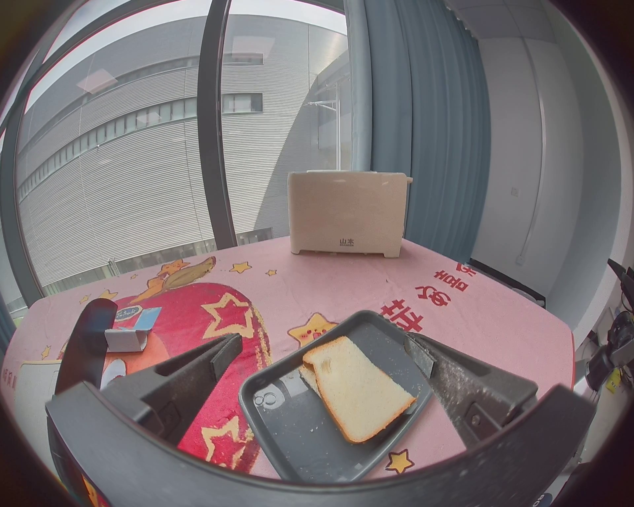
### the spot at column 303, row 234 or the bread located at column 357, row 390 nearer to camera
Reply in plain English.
The bread located at column 357, row 390.

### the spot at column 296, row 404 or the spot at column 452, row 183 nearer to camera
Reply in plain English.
The spot at column 296, row 404.

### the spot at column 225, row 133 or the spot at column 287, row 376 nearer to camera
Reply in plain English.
The spot at column 287, row 376.

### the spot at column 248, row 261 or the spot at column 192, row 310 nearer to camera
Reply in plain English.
The spot at column 192, row 310.

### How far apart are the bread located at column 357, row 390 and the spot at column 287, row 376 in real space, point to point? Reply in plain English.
6.0 cm or so.

